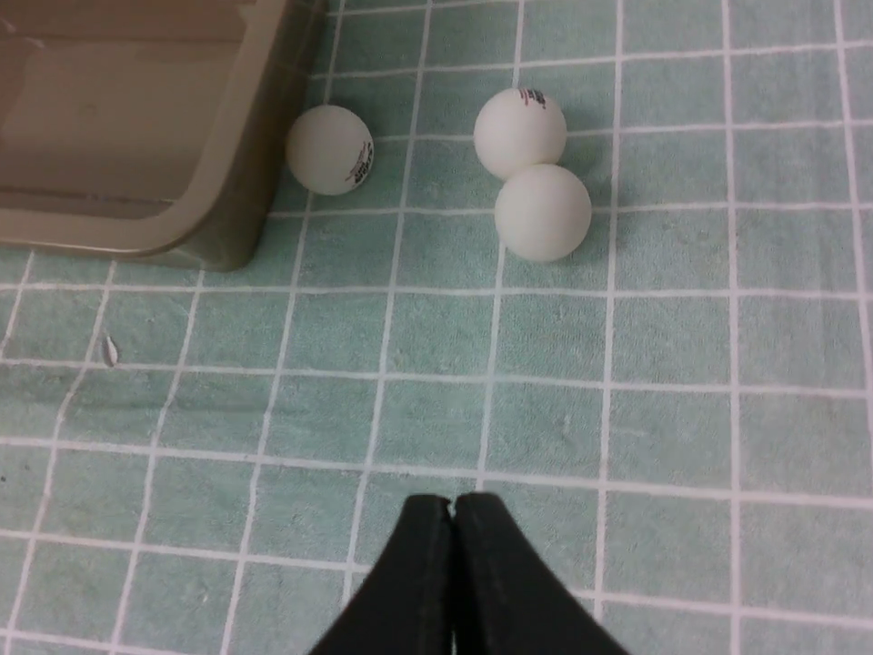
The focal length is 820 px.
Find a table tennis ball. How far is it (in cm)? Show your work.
Position in the image: (327, 144)
Endpoints: (329, 105), (329, 195)
Size in the image = 195 - 105 = 90 px
Real size ≈ 4.0 cm
Depth = focal length · real size / size in the image = 820 · 4.0 / 90 = 36.4 cm
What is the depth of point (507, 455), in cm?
33.2
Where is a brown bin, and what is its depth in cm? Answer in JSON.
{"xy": [48, 124], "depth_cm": 45.8}
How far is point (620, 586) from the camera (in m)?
0.304
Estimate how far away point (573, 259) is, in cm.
35.9
